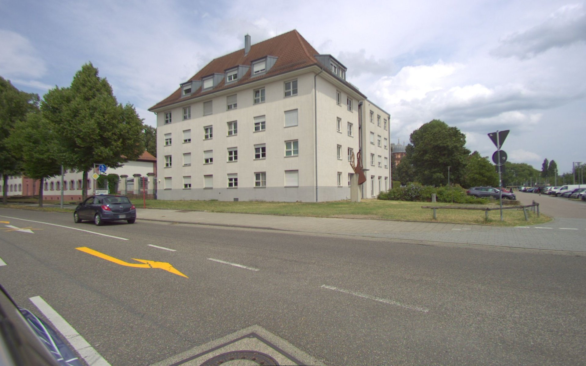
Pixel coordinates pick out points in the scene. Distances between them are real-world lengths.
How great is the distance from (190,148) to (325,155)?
1680 cm

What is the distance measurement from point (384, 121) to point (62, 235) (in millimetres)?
41274

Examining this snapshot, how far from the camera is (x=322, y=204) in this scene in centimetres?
2529

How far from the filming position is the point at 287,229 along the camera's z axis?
471 inches

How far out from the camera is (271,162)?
1141 inches

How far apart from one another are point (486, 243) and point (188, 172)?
3260 cm

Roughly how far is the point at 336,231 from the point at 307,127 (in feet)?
54.9

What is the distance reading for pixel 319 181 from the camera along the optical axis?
2707 cm

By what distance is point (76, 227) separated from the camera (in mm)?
13873

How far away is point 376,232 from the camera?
10767 mm

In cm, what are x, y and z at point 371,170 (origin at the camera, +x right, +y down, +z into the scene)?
(1048, -134, 3855)

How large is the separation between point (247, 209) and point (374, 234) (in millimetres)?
12164

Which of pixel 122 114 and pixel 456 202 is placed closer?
pixel 122 114

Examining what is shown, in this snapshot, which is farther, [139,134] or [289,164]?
[289,164]

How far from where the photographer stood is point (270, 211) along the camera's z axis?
19.4 m

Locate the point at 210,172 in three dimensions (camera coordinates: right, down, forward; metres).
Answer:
(-8.71, -1.04, 33.84)

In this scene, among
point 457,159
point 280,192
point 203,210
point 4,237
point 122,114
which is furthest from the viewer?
point 457,159

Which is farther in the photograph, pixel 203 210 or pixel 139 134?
pixel 139 134

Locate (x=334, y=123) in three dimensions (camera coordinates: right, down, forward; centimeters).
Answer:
(460, -566, 3019)

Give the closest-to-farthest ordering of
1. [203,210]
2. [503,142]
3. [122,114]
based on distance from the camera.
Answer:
[503,142] < [203,210] < [122,114]

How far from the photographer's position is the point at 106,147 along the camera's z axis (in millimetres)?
24106

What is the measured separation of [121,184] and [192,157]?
16346 mm

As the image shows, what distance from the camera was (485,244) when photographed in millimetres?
8123
